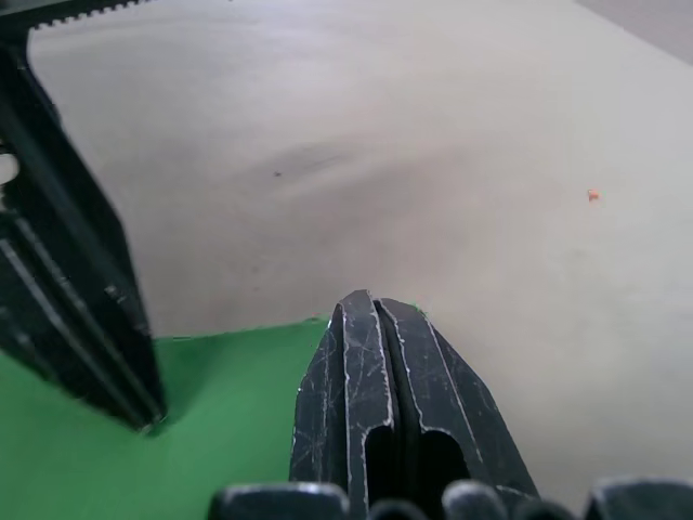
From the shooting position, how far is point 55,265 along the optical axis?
3.17 inches

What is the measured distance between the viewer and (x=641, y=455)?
3.57 inches

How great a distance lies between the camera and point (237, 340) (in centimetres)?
10.2

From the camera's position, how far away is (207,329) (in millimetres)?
107

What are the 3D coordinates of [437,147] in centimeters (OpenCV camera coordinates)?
(3.2, -3.9, 14.8)

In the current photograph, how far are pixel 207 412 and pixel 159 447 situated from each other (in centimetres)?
1.2

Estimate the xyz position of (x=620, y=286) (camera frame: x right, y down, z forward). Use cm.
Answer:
(7.6, 0.8, 11.6)

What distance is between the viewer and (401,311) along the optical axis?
0.09 meters

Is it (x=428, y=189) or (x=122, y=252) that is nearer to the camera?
(x=122, y=252)

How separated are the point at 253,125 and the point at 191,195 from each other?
0.127ft

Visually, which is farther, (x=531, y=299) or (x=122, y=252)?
(x=531, y=299)

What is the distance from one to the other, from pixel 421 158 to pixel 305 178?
0.04 m

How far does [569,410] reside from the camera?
0.315ft

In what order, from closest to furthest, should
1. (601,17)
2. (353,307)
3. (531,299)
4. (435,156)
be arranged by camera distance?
1. (353,307)
2. (531,299)
3. (435,156)
4. (601,17)

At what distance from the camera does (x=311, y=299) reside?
11.2 cm

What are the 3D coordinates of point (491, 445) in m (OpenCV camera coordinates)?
(0.020, 0.026, 0.059)

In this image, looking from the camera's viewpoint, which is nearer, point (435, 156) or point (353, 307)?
point (353, 307)

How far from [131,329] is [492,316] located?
3.36 inches

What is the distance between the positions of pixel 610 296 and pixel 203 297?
11.0 cm

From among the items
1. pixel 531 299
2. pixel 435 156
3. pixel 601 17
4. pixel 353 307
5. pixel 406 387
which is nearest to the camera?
pixel 406 387

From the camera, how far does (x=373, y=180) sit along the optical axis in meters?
0.14

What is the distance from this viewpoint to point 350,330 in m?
0.07

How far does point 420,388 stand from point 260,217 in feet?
0.27
